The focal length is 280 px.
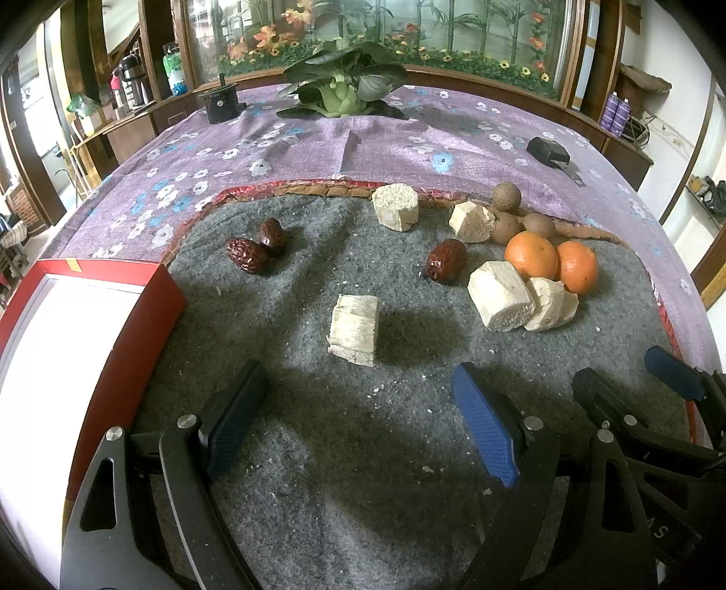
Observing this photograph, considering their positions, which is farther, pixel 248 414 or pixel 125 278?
pixel 125 278

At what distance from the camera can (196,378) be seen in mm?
111

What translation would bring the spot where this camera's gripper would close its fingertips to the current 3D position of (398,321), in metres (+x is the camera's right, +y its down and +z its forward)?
(0.019, -0.023, 0.004)

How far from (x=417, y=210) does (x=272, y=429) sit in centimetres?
14.3

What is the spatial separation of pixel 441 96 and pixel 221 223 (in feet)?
1.634

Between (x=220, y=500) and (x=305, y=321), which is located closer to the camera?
(x=220, y=500)

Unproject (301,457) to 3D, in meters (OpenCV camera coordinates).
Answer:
(-0.023, 0.063, 0.094)

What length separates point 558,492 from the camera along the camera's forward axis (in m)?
0.078

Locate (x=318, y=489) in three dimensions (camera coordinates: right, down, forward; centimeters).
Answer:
(-1.6, 7.3, 8.7)

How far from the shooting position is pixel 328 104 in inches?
11.58

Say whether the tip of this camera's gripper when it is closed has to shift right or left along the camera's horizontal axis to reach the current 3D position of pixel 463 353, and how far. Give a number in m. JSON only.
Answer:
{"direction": "right", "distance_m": 0.049}

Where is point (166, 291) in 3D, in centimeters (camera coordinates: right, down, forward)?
(-9.8, -0.2, 11.7)

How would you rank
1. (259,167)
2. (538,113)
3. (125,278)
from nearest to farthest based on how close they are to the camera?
(125,278) < (259,167) < (538,113)

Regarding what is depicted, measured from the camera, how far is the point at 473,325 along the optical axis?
5.23 inches

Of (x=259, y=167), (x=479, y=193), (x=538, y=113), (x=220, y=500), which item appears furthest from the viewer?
(x=538, y=113)

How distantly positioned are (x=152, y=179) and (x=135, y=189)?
0.026 m

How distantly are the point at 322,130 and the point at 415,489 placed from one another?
34.9 centimetres

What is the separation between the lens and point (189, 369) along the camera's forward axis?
114 millimetres

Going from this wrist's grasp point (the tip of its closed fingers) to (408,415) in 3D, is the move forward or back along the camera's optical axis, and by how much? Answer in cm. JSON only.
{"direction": "back", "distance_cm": 2.4}

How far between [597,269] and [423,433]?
0.459 feet

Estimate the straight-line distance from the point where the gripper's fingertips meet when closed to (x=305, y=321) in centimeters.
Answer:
3.5

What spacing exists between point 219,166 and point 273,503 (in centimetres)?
30.1

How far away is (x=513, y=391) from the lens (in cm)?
11.1

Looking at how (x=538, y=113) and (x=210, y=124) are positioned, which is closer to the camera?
(x=210, y=124)

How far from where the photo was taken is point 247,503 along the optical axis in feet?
0.262

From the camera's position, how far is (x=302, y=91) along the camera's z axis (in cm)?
30.7

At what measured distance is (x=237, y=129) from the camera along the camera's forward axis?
32.2 centimetres
